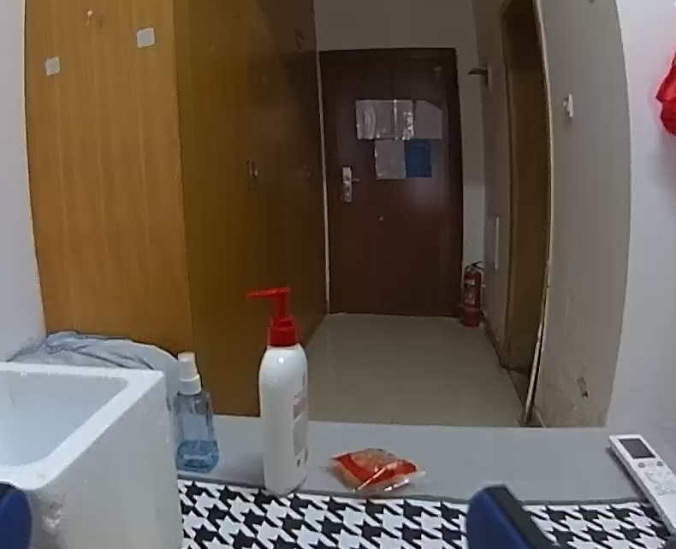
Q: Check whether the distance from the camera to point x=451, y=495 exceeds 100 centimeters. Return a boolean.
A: false
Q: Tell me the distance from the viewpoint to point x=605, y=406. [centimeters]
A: about 136.2 centimeters
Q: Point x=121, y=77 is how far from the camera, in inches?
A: about 57.8 inches
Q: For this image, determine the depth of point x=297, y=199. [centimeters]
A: about 311.0 centimeters
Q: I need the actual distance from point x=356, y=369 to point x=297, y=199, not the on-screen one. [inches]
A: about 41.5 inches
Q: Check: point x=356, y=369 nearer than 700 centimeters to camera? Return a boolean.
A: true
